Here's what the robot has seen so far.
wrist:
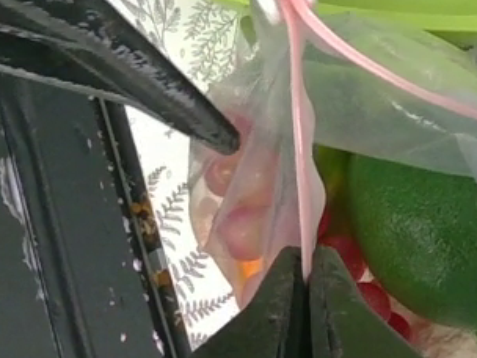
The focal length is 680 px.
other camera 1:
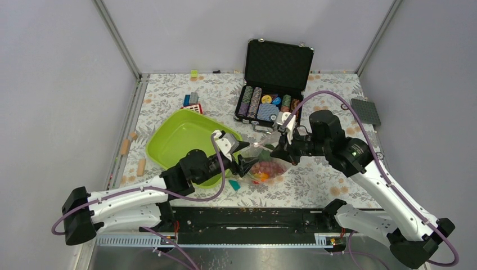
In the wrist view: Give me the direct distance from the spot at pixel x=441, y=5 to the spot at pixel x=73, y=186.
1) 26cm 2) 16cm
1
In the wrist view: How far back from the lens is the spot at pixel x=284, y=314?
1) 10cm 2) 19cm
1
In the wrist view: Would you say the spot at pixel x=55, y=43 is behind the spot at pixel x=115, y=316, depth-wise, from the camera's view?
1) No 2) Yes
1
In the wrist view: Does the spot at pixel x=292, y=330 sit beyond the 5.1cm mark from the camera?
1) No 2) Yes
2
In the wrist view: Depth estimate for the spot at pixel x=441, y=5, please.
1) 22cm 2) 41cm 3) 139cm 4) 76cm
2
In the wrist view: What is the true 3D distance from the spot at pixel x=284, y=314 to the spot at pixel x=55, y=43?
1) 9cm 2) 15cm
1
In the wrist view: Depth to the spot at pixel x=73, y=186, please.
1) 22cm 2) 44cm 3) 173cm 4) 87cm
2
